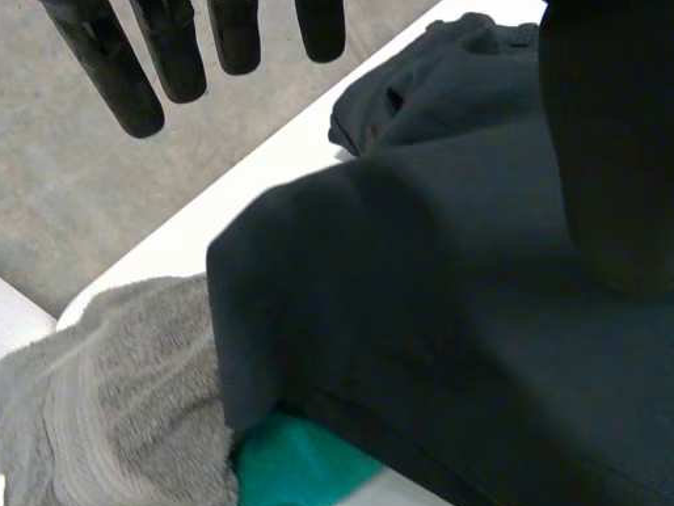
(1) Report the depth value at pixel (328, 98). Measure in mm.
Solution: I'd estimate 698 millimeters.
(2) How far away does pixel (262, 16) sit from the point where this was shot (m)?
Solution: I'd say 0.650 meters.
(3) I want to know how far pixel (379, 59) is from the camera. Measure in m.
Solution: Its depth is about 0.699 meters.
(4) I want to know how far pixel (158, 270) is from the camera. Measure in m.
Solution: Estimated at 0.612 meters.
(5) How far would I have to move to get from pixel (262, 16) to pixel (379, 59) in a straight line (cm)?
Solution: Looks like 16.7 centimeters.
